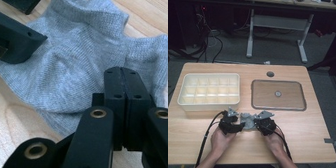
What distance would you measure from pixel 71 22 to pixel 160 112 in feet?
0.26

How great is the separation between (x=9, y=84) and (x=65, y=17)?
52 millimetres

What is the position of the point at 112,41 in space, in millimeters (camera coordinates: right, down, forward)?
(15, -22, 97)

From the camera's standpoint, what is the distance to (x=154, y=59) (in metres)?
0.09

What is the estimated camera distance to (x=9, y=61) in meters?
0.11

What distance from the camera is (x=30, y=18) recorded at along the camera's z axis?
0.14m

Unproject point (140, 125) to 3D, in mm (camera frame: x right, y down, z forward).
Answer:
(22, 16, 74)

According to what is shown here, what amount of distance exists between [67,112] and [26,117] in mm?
31

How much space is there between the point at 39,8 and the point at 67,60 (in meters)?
0.06

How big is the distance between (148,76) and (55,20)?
0.07 meters

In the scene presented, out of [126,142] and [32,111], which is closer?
[126,142]

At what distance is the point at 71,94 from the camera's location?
0.308 ft

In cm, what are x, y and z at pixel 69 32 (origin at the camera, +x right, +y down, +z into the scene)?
(-0.8, -3.2, 11.7)

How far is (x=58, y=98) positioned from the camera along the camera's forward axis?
0.10 meters

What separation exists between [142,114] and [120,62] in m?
0.03

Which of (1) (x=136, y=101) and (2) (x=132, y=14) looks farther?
(2) (x=132, y=14)

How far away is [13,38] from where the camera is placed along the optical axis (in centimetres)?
9.6

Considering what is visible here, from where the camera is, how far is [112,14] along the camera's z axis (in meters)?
0.10

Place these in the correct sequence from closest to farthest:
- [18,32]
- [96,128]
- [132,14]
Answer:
[96,128], [18,32], [132,14]

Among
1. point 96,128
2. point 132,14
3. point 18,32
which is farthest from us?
point 132,14

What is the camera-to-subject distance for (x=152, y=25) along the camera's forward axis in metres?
0.14

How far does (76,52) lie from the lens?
0.11 meters

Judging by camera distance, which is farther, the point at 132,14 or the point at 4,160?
the point at 132,14
